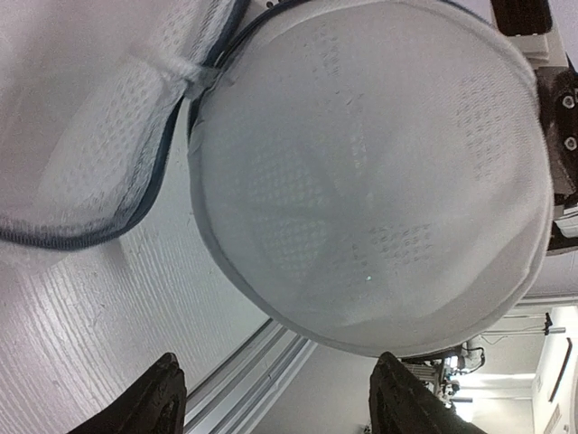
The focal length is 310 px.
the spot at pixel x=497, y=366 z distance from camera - 330.1 cm
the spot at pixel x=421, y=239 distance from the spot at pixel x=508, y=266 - 3.8 cm
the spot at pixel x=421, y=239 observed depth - 9.3 cm
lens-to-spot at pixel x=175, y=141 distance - 24.6 cm
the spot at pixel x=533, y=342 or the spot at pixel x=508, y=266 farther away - The spot at pixel x=533, y=342
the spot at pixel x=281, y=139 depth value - 9.9 cm
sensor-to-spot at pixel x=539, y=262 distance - 8.5 cm
